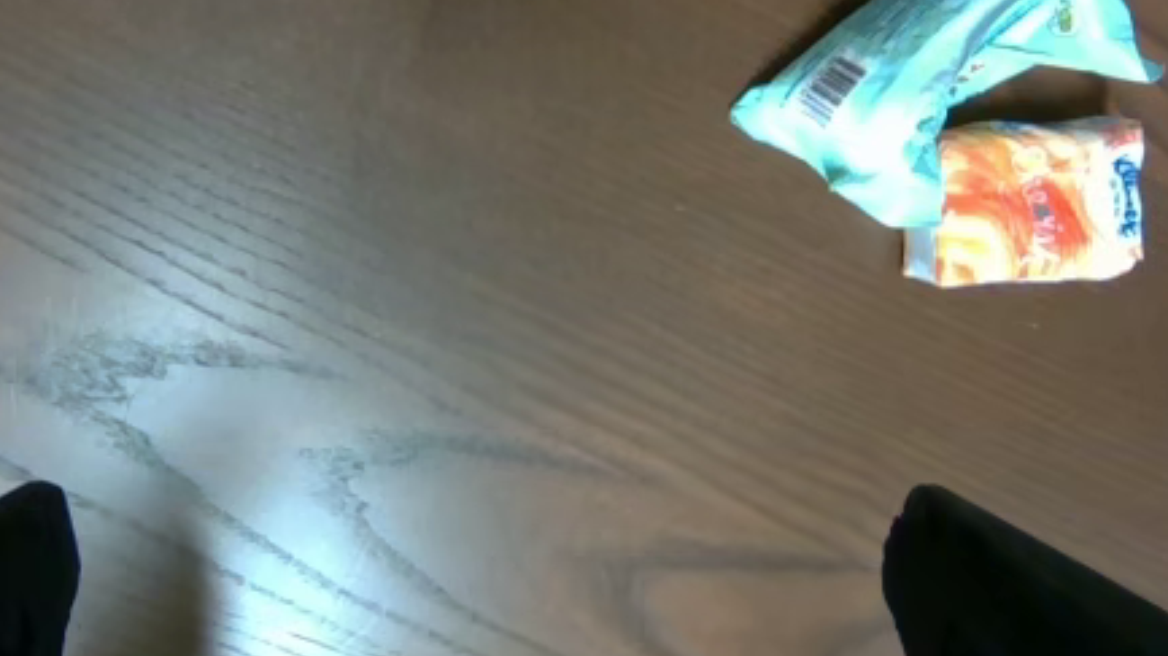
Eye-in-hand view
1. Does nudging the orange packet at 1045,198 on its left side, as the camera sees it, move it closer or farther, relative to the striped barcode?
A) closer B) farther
B
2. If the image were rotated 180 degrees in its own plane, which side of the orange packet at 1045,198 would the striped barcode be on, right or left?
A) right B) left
A
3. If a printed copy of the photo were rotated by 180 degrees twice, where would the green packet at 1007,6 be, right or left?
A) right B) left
A
